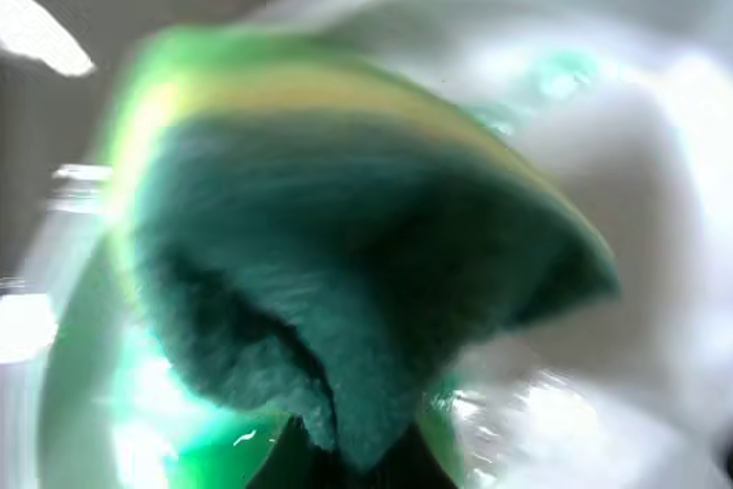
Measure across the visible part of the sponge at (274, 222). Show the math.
Real size ≈ 8.5 cm
Endpoints: (105, 137), (495, 334)
Apparent size = sqrt((495 - 105)^2 + (334 - 137)^2) = 437 px
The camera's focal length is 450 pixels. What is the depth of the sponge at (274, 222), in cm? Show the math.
Depth = focal length * real size / apparent size = 450 * 8.5 / 437 = 8.8 cm
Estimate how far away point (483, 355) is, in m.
0.101
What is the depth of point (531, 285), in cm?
9.6
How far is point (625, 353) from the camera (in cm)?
10.9
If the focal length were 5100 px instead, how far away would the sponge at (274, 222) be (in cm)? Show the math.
Depth = focal length * real size / apparent size = 5100 * 8.5 / 437 = 99.2 cm
